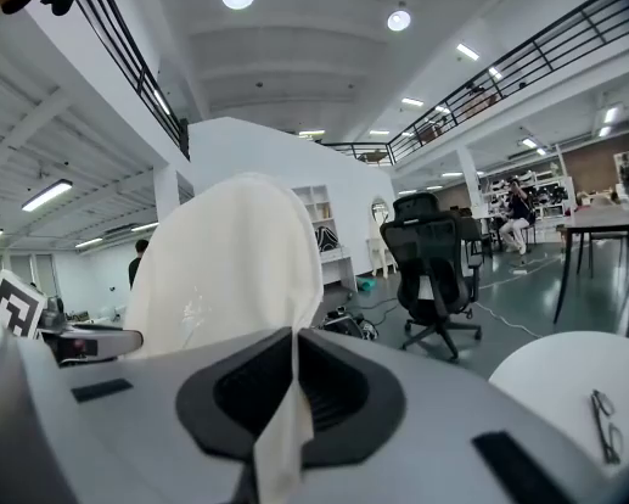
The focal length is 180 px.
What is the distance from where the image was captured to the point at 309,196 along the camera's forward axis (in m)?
3.070

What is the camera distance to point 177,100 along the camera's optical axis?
3050 millimetres

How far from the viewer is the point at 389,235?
115.4 cm

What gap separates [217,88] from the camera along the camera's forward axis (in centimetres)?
364.5

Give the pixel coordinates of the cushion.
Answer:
[231,267]

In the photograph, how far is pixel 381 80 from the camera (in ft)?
14.041

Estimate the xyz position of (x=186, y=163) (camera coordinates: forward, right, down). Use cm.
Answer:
(239.5, -206.9, -143.2)

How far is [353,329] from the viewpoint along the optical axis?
63.90 inches

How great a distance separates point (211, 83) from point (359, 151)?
4966 mm

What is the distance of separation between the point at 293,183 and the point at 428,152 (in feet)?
12.385

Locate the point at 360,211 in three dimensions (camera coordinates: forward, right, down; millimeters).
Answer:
(3447, 897, -778)

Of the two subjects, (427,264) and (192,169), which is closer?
(427,264)

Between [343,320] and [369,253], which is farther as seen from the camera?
[369,253]

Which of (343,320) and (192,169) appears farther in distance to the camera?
(192,169)

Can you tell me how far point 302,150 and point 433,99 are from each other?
19.450ft

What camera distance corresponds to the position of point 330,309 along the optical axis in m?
2.389

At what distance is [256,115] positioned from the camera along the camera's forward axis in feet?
17.648

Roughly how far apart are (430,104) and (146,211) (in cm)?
968.0
